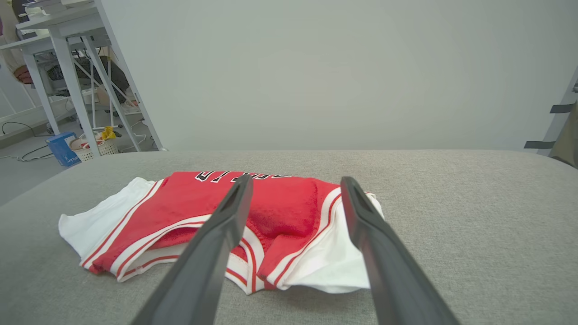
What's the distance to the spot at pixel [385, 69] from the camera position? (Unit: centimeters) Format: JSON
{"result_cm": 52.9}
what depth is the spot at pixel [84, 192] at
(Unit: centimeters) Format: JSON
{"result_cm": 40.2}
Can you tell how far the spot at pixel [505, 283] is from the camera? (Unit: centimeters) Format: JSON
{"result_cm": 18.5}
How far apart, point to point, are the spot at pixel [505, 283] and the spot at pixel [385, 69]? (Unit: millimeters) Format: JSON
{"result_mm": 476}
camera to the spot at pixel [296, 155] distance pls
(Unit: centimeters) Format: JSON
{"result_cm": 44.4}
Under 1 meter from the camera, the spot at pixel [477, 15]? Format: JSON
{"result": true}
